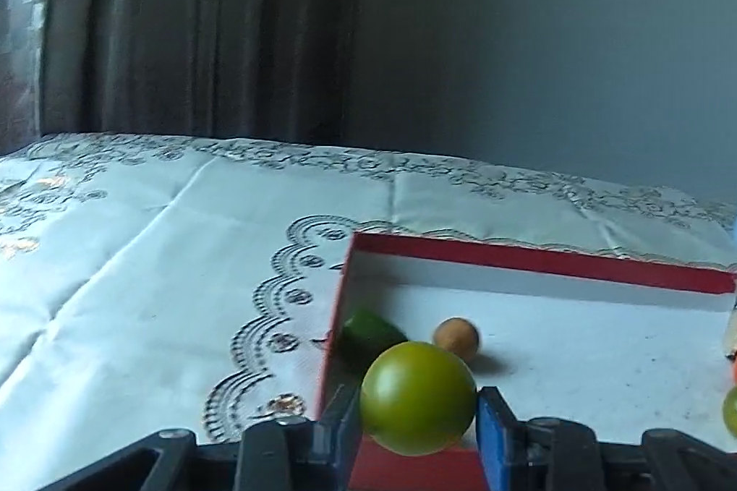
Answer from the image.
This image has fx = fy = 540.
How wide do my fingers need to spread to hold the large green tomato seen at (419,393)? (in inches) The large green tomato seen at (419,393) is approximately 1.2 in in width.
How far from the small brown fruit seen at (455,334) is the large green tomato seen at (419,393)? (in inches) The distance of the large green tomato seen at (419,393) from the small brown fruit seen at (455,334) is about 5.9 in.
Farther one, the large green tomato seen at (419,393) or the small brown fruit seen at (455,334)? Between the large green tomato seen at (419,393) and the small brown fruit seen at (455,334), the object deeper in the scene is the small brown fruit.
